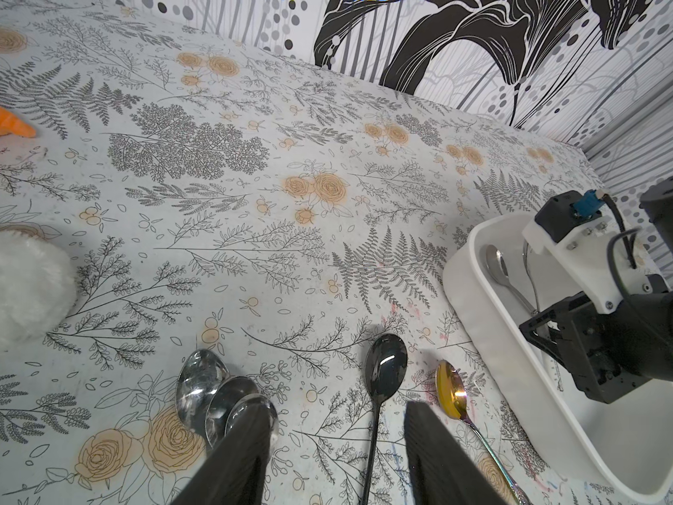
Locate the white storage box and estimate the distance from the camera (meters).
<487, 283>, 0.262m
Give the pixel coordinates of the black spoon.
<385, 367>
Between point <119, 321> and point <423, 134>, which is nearer the lens?
Point <119, 321>
Find the gold spoon and give the pixel.
<450, 394>
